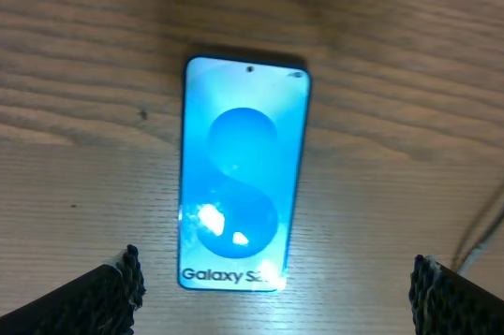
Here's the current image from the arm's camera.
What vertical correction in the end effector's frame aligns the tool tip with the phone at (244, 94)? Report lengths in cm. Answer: Move the gripper 3.2 cm up.
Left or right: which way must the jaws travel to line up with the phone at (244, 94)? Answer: Left, that's it.
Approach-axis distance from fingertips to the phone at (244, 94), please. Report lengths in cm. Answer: 10.9 cm along the approach axis.
